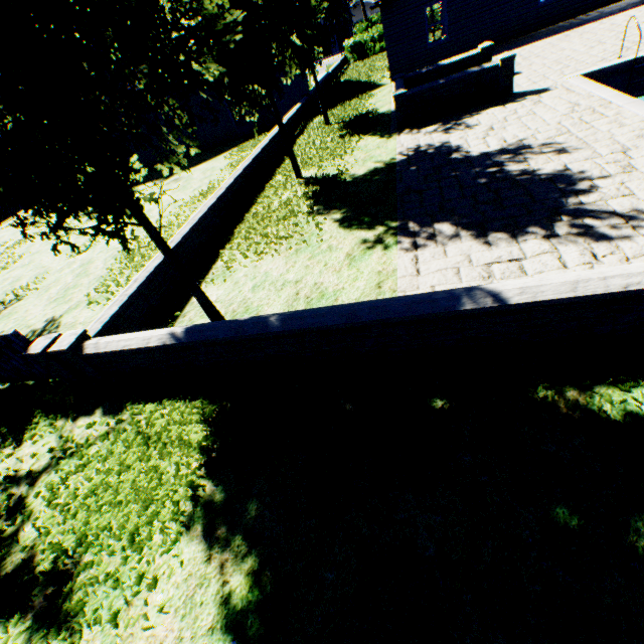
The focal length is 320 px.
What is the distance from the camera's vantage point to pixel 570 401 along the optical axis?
122 inches

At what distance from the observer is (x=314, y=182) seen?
995 cm

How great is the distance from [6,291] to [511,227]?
16487mm

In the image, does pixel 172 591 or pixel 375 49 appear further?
pixel 375 49

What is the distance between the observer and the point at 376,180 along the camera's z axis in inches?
338

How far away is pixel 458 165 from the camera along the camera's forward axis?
7.67 meters

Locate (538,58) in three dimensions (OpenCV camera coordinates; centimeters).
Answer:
(823, -999, 1222)

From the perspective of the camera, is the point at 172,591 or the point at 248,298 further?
the point at 248,298

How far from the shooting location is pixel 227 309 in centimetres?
627

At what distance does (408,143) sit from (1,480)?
39.3ft

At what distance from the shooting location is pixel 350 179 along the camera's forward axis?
925 cm

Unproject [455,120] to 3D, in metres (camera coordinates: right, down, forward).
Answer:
(4.19, -6.33, 10.11)

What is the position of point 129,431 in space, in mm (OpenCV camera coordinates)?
(-2812, 1593, 4699)

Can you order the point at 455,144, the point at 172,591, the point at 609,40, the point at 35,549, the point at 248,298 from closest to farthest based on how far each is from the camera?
the point at 172,591
the point at 35,549
the point at 248,298
the point at 455,144
the point at 609,40

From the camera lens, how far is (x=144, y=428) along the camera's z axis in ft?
15.0

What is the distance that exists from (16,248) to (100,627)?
2180 cm

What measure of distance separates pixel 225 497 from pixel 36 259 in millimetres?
16629

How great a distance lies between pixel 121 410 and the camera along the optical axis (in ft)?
16.7

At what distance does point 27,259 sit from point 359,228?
1654 centimetres

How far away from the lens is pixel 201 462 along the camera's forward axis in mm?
3846

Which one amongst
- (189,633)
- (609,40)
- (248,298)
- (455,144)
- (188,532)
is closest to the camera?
(189,633)

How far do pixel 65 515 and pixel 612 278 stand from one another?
21.2ft

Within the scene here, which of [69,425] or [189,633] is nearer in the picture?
[189,633]
